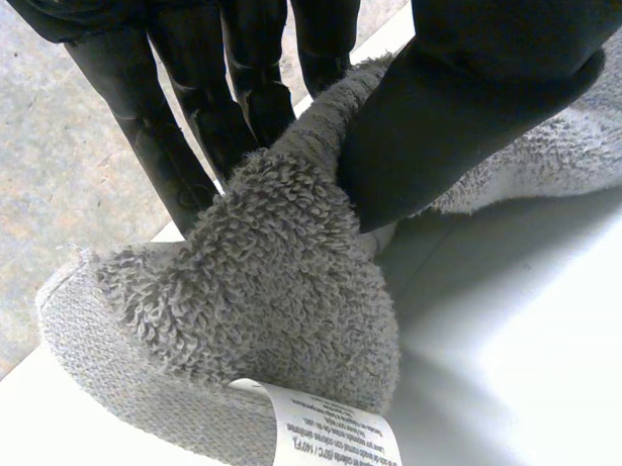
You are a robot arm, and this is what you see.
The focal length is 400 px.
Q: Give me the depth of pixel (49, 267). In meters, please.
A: 0.613 m.
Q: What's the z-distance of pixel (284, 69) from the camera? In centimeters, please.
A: 76.3 cm.
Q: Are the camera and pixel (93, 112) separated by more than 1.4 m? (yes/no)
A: No.
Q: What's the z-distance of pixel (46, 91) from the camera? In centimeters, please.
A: 57.7 cm.
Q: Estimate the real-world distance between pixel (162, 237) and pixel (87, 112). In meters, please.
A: 0.221 m.
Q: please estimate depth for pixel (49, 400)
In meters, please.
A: 0.463 m.
